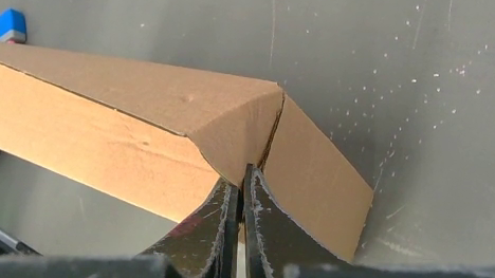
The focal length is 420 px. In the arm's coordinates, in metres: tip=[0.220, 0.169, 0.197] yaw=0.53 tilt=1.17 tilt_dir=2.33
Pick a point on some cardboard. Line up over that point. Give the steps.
Cardboard: pixel (146, 133)
Going straight down, the gripper lands at: (298, 187)
Error right in the image ~ -0.055 m
Error up in the image ~ 0.023 m
Image right, in the arm's axes = (cos(yaw), sin(yaw)) = (cos(0.53), sin(0.53)) = (0.863, 0.506)
Image up, in the arm's axes = (-sin(yaw), cos(yaw)) = (-0.506, 0.863)
Move = error right * image right + error up * image up = -0.055 * (0.863, 0.506) + 0.023 * (-0.506, 0.863) = (-0.059, -0.008) m
New position = tip + move = (0.220, 0.169) + (-0.059, -0.008) = (0.161, 0.161) m
Distance to move = sqrt((-0.059)**2 + (-0.008)**2) = 0.060 m
Already lined up (within 0.02 m)? 0.060 >= 0.02, so no
